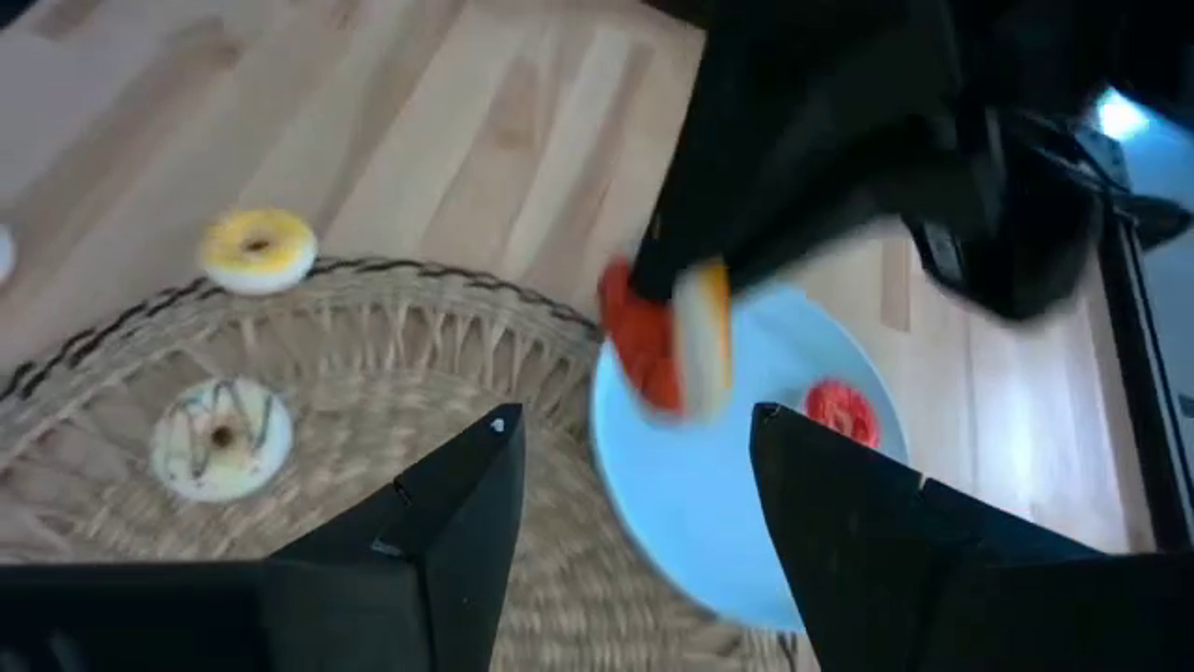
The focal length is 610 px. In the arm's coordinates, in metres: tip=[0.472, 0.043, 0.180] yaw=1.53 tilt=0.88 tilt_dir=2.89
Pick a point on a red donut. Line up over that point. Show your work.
Red donut: at (840, 409)
Where the gripper would land: (514, 567)
Error right in the picture ≈ 0.174 m
Error up in the picture ≈ 0.086 m
Picture right, in the arm's axes = (cos(yaw), sin(yaw)) = (cos(1.53), sin(1.53)) = (0.041, 0.999)
Picture up, in the arm's axes = (-sin(yaw), cos(yaw)) = (-0.999, 0.041)
Move = error right × picture right + error up × picture up = 0.174 × (0.041, 0.999) + 0.086 × (-0.999, 0.041) = (-0.079, 0.177) m
New position = tip + move = (0.472, 0.043) + (-0.079, 0.177) = (0.393, 0.220) m
Distance to move = √((-0.079)² + 0.177²) = 0.194 m
Already lined up (within 0.02 m)? 0.194 ≥ 0.02, so no
